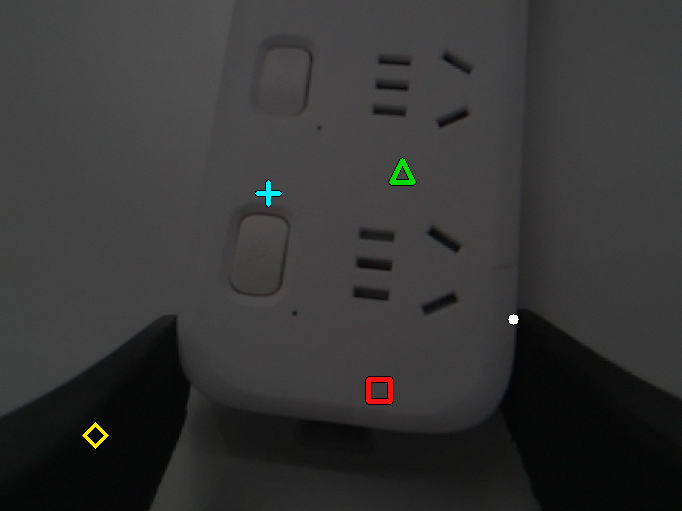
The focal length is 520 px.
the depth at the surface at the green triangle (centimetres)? 11.4 cm
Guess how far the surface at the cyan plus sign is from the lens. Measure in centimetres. 11.5 cm
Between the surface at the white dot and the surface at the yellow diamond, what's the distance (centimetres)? 7.9 cm
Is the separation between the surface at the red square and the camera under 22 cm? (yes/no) yes
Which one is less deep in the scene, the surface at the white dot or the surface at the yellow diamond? the surface at the yellow diamond
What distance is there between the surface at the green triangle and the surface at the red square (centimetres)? 4.6 cm
